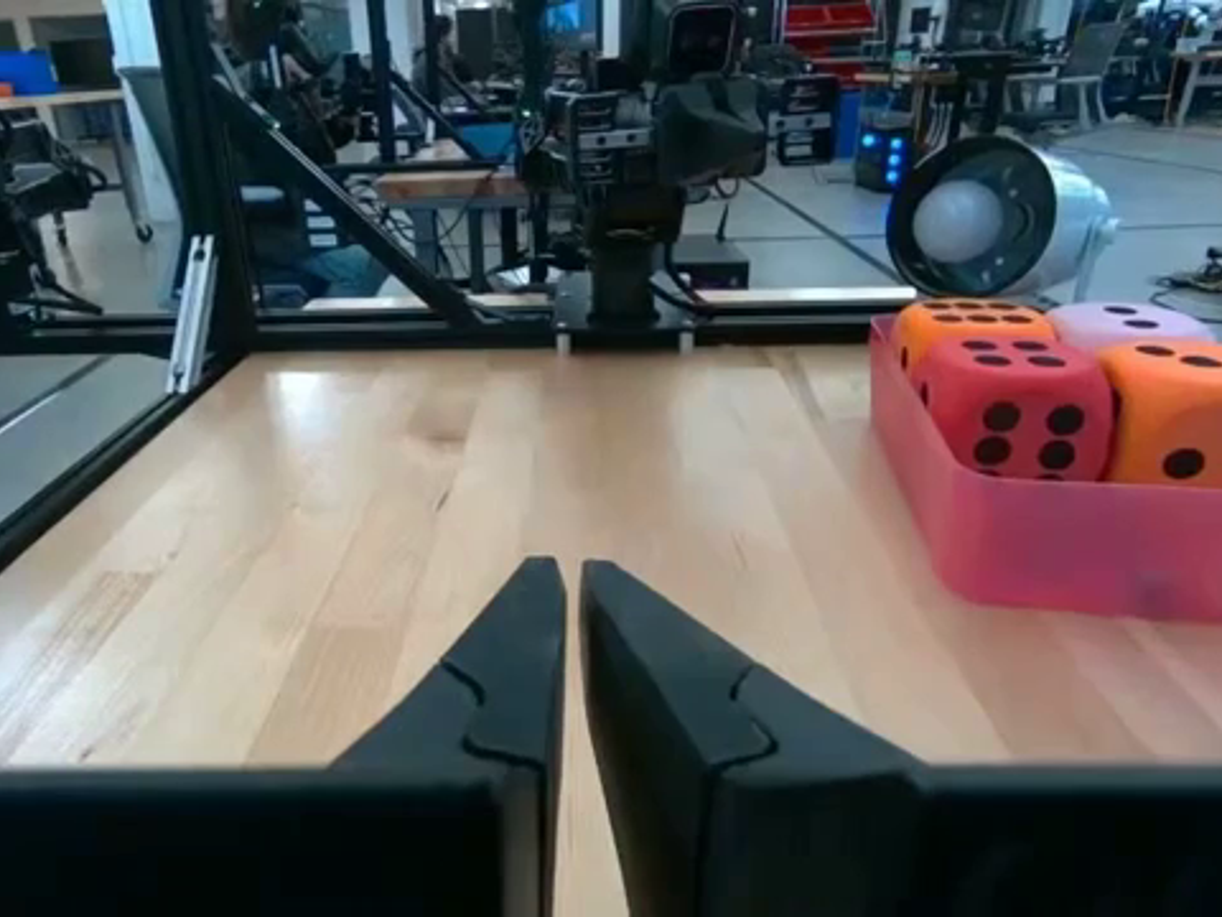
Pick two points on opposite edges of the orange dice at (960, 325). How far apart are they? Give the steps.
True span ≈ 8.3 cm
Opposite edges: (891, 339), (1033, 311)
Span in pixels = √((1033 − 891)² + (339 − 311)²) = 145 px
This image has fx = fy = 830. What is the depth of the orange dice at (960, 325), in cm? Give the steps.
Depth = focal length × true span / span in pixels = 830 × 8.3 / 145 = 47.5 cm
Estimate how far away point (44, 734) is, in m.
0.325
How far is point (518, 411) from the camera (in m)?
0.606
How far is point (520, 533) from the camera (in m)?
0.450
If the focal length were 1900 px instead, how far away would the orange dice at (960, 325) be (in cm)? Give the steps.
Depth = focal length × true span / span in pixels = 1900 × 8.3 / 145 = 108.8 cm
